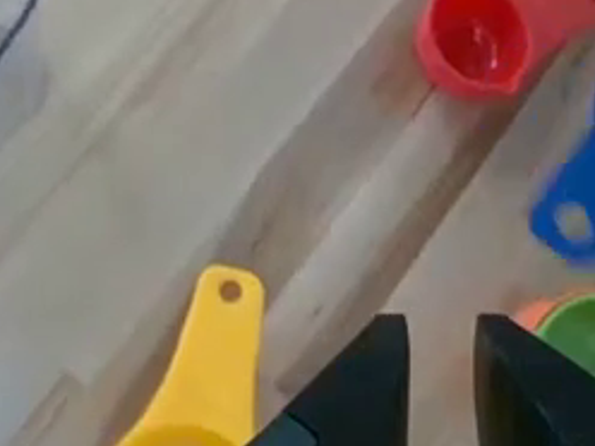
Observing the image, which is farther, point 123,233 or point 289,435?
point 123,233

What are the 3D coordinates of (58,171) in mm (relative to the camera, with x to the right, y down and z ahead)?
(-109, -24, 370)

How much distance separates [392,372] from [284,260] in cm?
29.6

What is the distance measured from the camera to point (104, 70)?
0.381m

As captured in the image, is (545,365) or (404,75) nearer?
(545,365)

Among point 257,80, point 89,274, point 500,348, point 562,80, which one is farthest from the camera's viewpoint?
point 562,80

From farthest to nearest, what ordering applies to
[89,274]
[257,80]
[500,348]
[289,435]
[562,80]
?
[562,80] > [257,80] > [89,274] > [500,348] > [289,435]

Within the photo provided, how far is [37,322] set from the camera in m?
0.359

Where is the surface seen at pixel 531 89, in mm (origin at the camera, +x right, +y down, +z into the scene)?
(129, -74, 418)

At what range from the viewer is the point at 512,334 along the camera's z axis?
9.6 centimetres

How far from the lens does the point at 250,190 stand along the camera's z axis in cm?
38.4

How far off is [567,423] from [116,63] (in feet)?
1.129

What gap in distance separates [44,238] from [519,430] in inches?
12.44

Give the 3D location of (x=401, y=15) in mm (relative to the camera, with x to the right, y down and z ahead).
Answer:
(56, -111, 412)

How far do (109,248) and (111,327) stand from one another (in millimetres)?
36

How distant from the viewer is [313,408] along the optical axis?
7.6cm

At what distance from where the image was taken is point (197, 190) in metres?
0.379

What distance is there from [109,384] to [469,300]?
0.178 metres

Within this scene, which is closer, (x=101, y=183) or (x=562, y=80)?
(x=101, y=183)

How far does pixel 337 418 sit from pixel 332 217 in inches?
12.45

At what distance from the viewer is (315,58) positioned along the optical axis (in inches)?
15.74

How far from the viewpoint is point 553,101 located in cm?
41.9

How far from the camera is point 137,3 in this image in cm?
38.9
